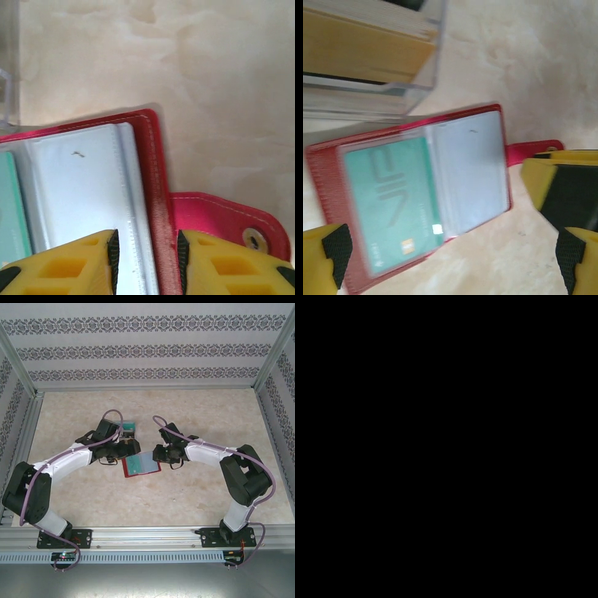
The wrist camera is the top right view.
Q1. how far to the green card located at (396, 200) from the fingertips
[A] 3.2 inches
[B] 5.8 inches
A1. A

